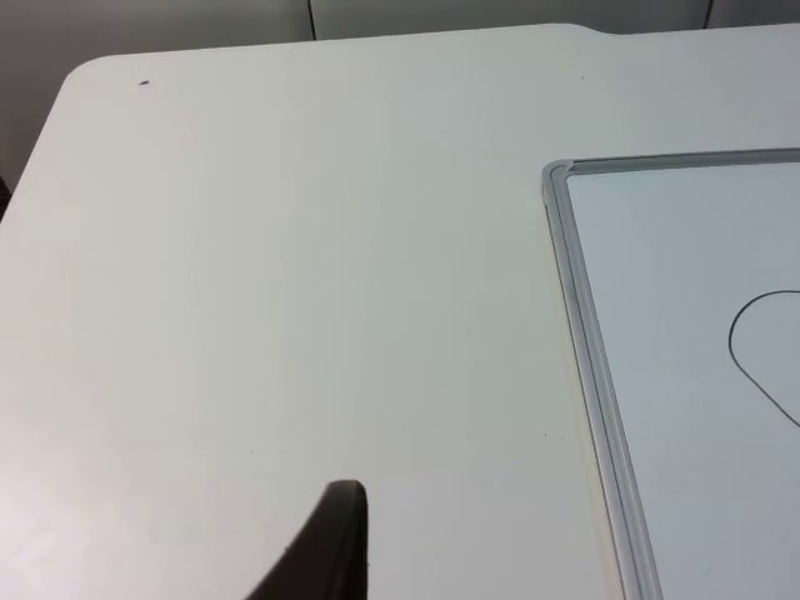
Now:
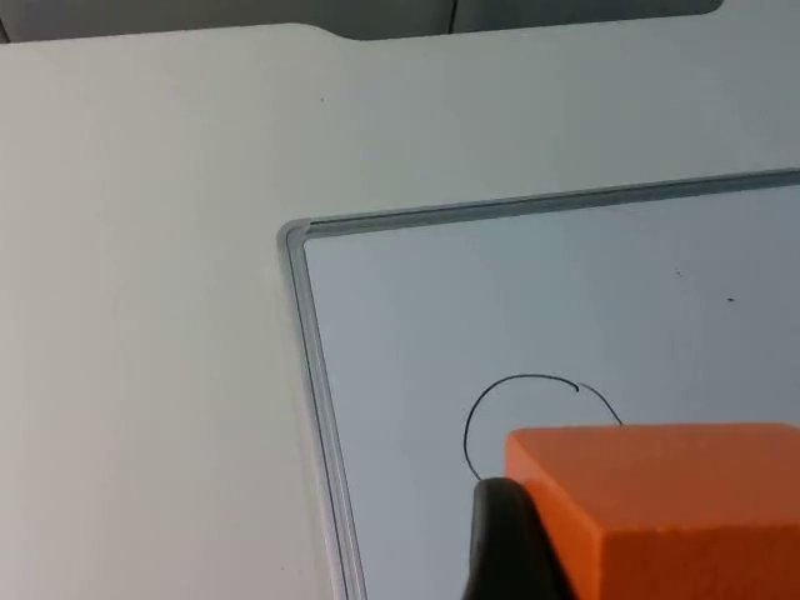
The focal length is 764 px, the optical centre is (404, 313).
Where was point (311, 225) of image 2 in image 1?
[574, 163]
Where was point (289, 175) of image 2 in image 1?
[552, 129]
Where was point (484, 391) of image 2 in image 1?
[750, 304]
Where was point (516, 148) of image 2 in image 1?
[779, 108]
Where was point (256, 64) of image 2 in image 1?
[524, 48]
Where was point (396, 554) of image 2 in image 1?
[660, 430]
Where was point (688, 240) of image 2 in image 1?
out of view
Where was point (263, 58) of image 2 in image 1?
[530, 43]
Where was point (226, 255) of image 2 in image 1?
[496, 188]
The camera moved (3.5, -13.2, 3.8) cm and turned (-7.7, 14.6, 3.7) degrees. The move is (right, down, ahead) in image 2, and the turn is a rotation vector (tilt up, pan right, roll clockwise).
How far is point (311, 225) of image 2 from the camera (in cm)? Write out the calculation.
Same point in image 1: (574, 163)
Lens distortion: small
Without the rotation = (574, 163) rotated by (7.7, -14.6, -3.7) degrees = (365, 52)
Parallax in y = 52 - 225 = -173 px
Pixels from centre = 52 - 313 = -261 px
Depth = (focal length · move down - pixels from centre · move ahead) / parallax = (764 · (-13.2) - (-261) · 3.8) / (-173) = (-10084.8 - (-991.8)) / (-173) = -9093 / (-173) = 52.6 cm
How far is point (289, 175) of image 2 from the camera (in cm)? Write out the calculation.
Same point in image 1: (552, 129)
Lens distortion: small
Without the rotation = (552, 129) rotated by (7.7, -14.6, -3.7) degrees = (341, 16)
Parallax in y = 16 - 175 = -159 px
Pixels from centre = 16 - 313 = -297 px
Depth = (focal length · move down - pixels from centre · move ahead) / parallax = (764 · (-13.2) - (-297) · 3.8) / (-159) = (-10084.8 - (-1128.6)) / (-159) = -8956.2 / (-159) = 56.3 cm
